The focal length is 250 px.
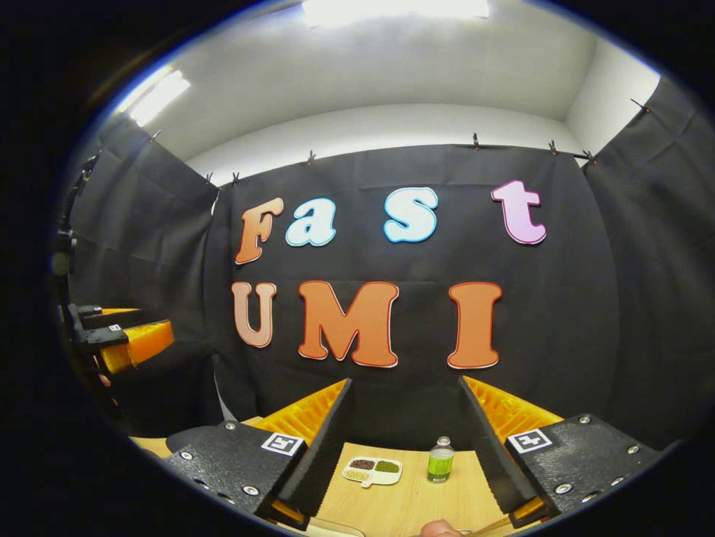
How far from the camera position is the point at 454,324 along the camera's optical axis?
2.131 ft

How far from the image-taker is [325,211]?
885 millimetres

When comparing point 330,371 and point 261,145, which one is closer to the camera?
point 330,371

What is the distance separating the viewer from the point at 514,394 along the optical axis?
0.52m

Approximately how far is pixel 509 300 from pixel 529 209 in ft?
1.30

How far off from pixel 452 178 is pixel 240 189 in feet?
3.17

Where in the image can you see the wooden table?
[402, 500]

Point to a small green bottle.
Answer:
(440, 461)

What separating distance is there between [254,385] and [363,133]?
1.94m

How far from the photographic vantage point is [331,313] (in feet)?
2.58

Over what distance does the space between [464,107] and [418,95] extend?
1.459 feet

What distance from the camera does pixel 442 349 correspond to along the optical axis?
0.64 metres

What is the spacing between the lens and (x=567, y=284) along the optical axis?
1.794ft

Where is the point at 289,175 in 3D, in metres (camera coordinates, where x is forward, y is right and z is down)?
(1.003, -0.333, -0.478)

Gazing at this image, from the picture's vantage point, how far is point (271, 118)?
1855 millimetres

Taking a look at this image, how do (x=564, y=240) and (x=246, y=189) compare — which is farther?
(x=246, y=189)

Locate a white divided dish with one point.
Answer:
[372,470]

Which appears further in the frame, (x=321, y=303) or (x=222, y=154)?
(x=222, y=154)

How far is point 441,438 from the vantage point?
1.324 feet

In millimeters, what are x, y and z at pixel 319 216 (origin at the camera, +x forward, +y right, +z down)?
(886, -148, -221)
